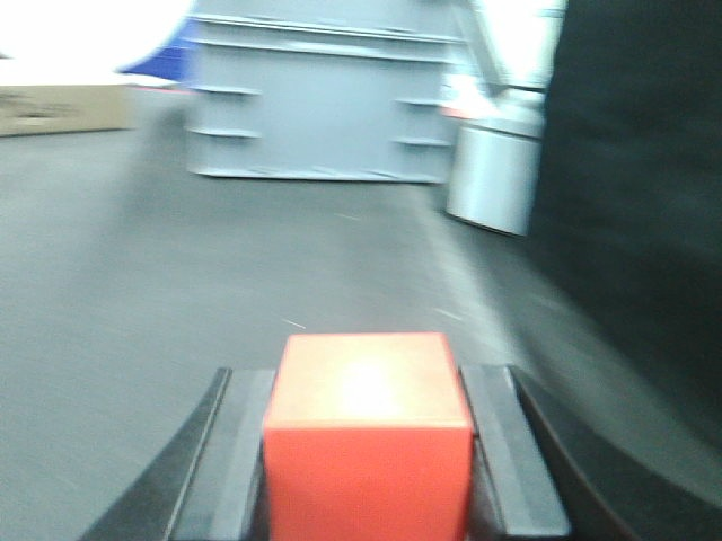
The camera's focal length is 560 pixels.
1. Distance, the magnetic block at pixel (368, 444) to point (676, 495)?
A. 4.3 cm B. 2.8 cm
A.
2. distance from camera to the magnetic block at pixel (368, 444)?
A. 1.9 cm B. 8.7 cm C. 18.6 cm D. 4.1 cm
B.
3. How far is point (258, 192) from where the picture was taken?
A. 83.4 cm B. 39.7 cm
A.
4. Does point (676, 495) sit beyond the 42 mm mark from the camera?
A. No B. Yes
B.
